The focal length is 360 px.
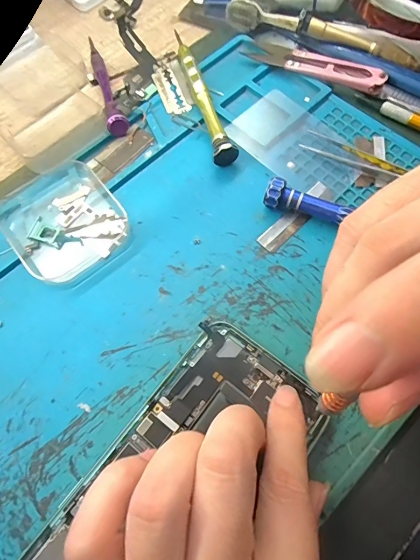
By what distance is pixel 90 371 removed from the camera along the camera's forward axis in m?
0.191

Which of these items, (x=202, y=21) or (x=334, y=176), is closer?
(x=334, y=176)

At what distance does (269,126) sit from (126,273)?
0.137 metres

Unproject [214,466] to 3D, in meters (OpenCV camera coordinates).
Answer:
(0.001, 0.059, 0.115)

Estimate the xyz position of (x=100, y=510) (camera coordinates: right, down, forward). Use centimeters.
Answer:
(-3.5, 7.4, 11.5)

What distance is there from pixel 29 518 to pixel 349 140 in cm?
27.7

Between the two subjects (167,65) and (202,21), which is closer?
(167,65)

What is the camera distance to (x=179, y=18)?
0.299 meters

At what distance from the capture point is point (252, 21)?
0.271 meters

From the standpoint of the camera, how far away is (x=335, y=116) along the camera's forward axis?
0.813 feet

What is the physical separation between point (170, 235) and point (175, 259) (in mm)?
16

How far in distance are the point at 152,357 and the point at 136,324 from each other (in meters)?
0.020

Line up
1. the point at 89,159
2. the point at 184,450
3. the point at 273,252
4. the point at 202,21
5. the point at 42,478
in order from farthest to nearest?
1. the point at 202,21
2. the point at 89,159
3. the point at 273,252
4. the point at 42,478
5. the point at 184,450

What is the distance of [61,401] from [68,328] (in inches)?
1.53

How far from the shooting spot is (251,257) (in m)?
0.211

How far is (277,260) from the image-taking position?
21.0cm

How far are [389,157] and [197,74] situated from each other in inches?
5.47

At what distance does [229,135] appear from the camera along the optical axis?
23.5 cm

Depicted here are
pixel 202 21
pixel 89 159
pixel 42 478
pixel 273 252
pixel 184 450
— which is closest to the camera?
pixel 184 450

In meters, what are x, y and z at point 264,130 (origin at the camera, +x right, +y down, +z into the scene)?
(0.036, -0.100, 0.241)

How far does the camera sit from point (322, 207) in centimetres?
20.9

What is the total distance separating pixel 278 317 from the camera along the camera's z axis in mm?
197

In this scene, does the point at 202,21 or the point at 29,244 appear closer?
the point at 29,244
